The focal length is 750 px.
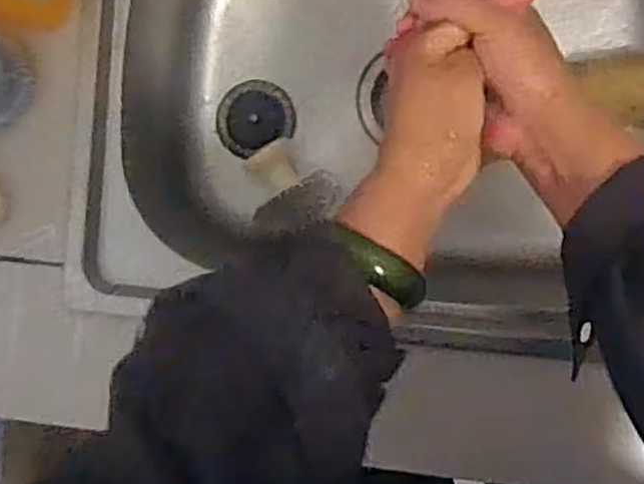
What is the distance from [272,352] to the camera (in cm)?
36.7

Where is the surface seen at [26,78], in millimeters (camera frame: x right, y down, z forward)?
(-229, -126, 561)

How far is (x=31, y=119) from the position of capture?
1.854 feet

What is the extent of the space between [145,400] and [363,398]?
0.11m

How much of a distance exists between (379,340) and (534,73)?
168mm

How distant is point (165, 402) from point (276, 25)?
18.18 inches

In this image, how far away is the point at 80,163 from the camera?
22.25 inches

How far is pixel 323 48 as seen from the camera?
735 mm

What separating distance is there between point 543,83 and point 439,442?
0.890ft

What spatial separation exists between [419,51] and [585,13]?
321mm

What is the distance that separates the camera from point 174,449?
0.34 m

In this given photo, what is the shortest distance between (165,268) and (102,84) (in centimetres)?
14.8

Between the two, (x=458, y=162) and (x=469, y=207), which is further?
(x=469, y=207)

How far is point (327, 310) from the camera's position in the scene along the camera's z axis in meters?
0.38

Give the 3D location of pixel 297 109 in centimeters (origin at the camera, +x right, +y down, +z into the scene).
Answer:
(-2.5, -13.3, 74.1)

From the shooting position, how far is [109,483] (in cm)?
32.5

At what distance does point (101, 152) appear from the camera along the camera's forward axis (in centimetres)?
56.3

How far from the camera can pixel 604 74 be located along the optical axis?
631 mm

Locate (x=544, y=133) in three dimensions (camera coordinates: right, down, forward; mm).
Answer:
(121, -60, 415)
